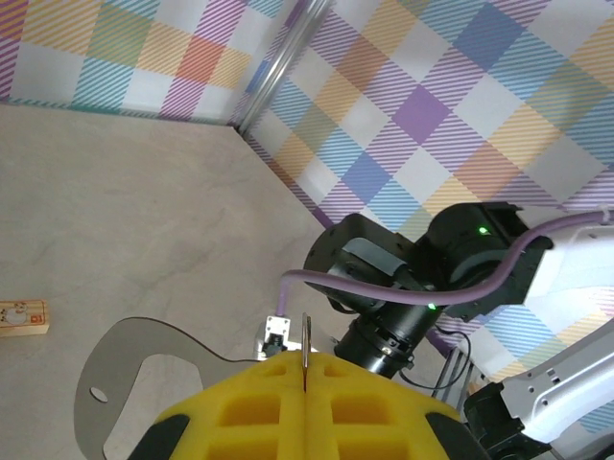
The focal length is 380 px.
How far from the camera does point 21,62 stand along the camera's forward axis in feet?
1.726

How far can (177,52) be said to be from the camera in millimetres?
692

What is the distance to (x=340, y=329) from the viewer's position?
608mm

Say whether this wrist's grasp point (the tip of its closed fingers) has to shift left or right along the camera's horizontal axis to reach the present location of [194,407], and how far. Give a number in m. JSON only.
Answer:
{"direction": "left", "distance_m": 0.020}

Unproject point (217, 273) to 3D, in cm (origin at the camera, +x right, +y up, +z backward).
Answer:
(-11.9, -6.0, -53.1)

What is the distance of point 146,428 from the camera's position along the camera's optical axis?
33.5 centimetres

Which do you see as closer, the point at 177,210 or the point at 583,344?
the point at 583,344

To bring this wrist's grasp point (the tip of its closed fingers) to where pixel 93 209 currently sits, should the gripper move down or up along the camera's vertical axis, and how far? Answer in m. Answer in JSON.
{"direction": "up", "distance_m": 0.063}

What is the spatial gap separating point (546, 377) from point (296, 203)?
549 mm

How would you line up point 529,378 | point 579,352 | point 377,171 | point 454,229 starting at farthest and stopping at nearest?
point 377,171 > point 529,378 > point 579,352 > point 454,229

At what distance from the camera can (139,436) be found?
327 millimetres

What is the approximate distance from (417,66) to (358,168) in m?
0.240

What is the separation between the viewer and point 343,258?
0.286 m

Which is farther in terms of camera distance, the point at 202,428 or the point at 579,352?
the point at 579,352

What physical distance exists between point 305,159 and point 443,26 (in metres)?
0.401

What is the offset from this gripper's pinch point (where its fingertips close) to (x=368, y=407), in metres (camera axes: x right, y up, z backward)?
(0.012, 0.001, 0.021)

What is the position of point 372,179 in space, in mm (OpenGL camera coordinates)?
(160, 116, -847)

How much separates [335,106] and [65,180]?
584mm

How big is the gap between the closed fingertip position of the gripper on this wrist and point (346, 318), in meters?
0.564

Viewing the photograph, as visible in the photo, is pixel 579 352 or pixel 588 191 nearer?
pixel 579 352

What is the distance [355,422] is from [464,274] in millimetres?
235

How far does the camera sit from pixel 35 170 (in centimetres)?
46.7

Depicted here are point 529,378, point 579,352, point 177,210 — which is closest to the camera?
point 579,352

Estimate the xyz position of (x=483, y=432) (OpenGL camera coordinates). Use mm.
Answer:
(223, -248, -459)

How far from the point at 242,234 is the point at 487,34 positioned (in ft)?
1.896

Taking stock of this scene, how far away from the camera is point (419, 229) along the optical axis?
811mm

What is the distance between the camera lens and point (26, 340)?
1.077 feet
